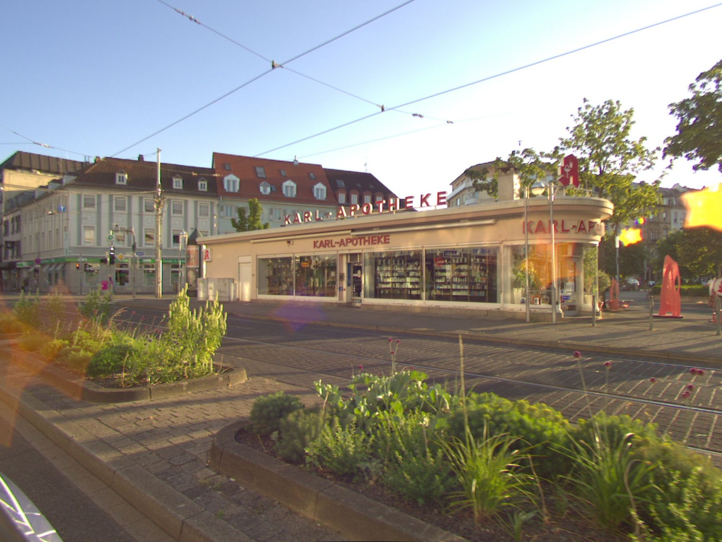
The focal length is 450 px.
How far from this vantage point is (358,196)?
6337cm

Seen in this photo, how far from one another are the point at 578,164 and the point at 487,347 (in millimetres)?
9798

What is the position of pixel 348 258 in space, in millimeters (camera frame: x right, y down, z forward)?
(-611, -589, 21667)

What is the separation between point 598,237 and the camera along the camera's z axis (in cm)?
1556

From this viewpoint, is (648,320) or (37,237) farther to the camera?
(37,237)

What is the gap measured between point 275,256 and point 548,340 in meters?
17.5

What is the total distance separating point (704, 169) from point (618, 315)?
229 inches

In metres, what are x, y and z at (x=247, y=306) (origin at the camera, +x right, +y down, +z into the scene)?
(-6.08, 1.85, 24.13)

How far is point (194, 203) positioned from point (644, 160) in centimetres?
4654

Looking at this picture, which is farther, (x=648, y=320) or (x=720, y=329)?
(x=648, y=320)

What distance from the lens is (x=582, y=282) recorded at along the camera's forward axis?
16.1 metres

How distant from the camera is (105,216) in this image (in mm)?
49793

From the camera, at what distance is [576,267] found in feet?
53.5

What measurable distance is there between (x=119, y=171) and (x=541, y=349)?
55486 millimetres

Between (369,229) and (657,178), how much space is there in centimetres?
1408

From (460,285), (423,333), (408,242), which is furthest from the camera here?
(460,285)

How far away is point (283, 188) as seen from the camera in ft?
193

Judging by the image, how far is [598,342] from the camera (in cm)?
1043

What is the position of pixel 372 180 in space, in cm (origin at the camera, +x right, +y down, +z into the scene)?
(183, -1333, 6871)

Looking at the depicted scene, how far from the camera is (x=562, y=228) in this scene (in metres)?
15.0

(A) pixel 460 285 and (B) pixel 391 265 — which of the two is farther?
(B) pixel 391 265

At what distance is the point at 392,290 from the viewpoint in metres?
35.0

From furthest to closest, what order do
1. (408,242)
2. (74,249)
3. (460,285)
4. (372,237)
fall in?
(74,249) > (460,285) > (372,237) > (408,242)
